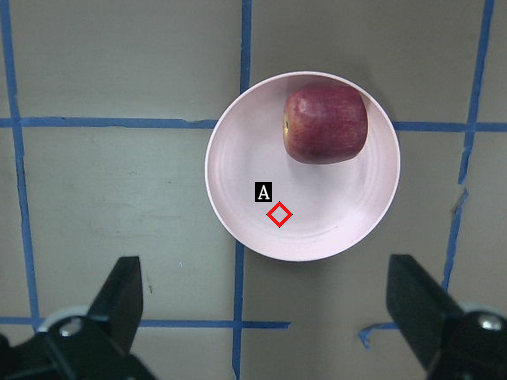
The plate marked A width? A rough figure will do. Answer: approx. 20 cm
